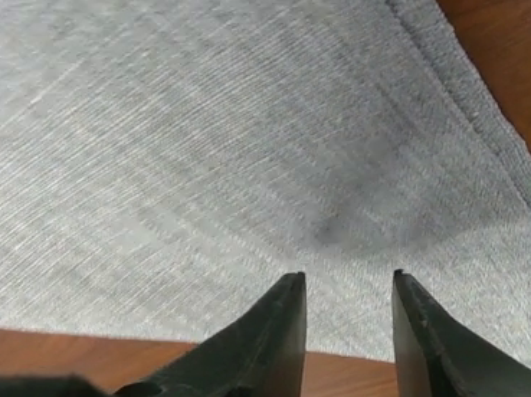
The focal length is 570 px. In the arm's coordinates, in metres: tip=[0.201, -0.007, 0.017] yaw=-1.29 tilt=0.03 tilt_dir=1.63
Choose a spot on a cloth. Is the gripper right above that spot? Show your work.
Cloth: pixel (179, 84)
Where the gripper would land: (348, 255)
Offset right in the picture ~ -0.032 m
Offset up in the picture ~ 0.059 m
Picture right, in the arm's axes = (cos(yaw), sin(yaw)) = (cos(-1.29), sin(-1.29)) = (0.277, -0.961)
Picture up, in the arm's axes = (-sin(yaw), cos(yaw)) = (0.961, 0.277)
Move = offset right * picture right + offset up * picture up = -0.032 * (0.277, -0.961) + 0.059 * (0.961, 0.277) = (0.048, 0.047) m
Target = tip + move = (0.201, -0.007) + (0.048, 0.047) = (0.249, 0.040) m
Length of the move = sqrt(0.048**2 + 0.047**2) = 0.067 m
Lined up (within 0.02 m)? 0.067 >= 0.02, so no
